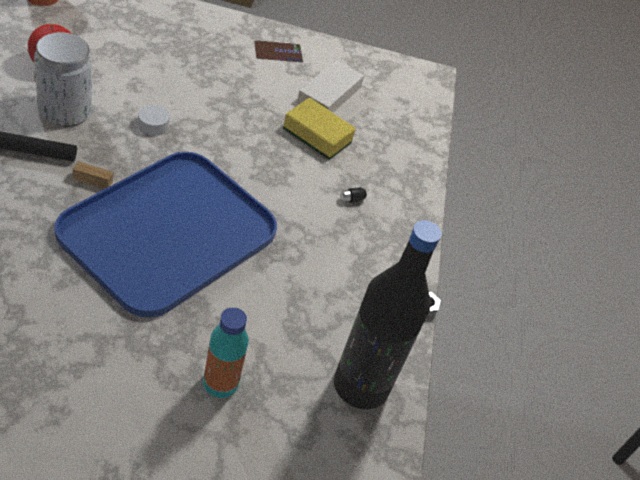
the cap at 153,120 grasp width: 0.05 m.
depth to the tray at 165,232: 1.22 m.
gripper opening for the bottle at 387,324: 0.07 m.
the box at 332,86 ↔ the bottle at 387,324 distance: 0.63 m.
the bottle at 387,324 vs the cap at 153,120 nearer camera: The bottle.
